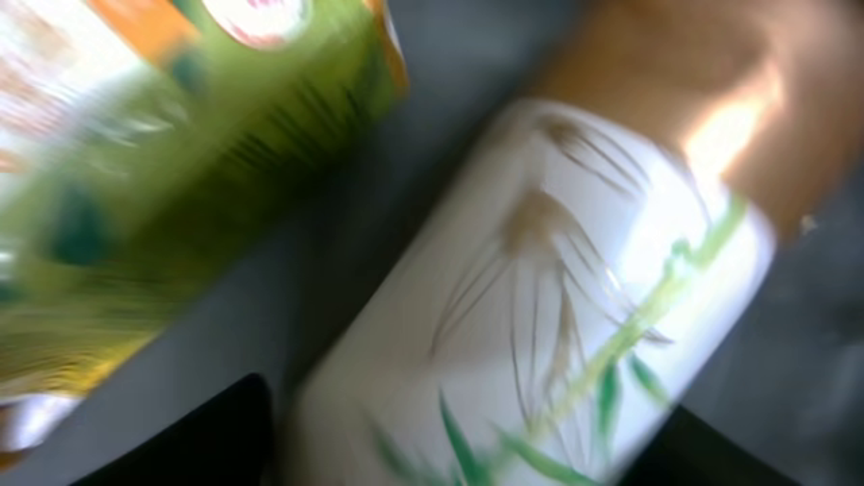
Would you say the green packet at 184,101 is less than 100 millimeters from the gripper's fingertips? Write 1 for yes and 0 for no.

1

